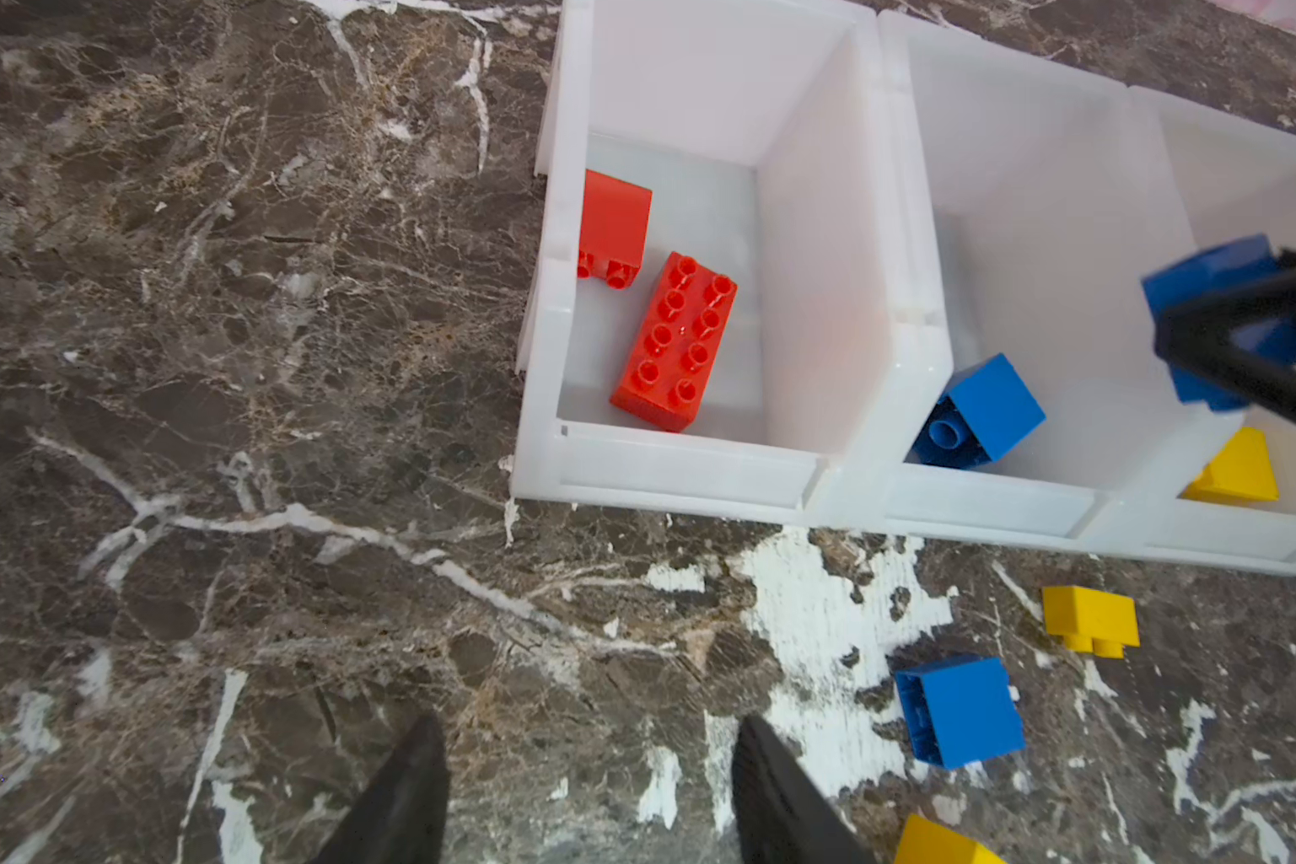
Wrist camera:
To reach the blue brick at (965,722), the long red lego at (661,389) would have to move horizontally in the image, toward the right.
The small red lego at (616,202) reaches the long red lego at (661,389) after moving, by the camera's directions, 16 mm right, 76 mm down and 21 mm back.
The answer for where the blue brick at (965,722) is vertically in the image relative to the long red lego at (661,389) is down.
